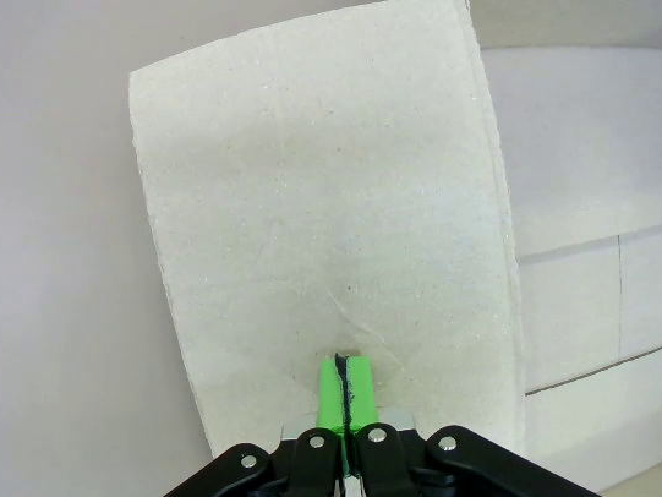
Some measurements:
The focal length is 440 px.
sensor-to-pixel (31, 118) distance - 23 cm
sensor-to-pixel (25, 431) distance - 27 cm
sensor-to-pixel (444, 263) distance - 14 cm
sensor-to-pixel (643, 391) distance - 27 cm
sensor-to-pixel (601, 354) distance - 26 cm
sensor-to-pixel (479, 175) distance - 14 cm
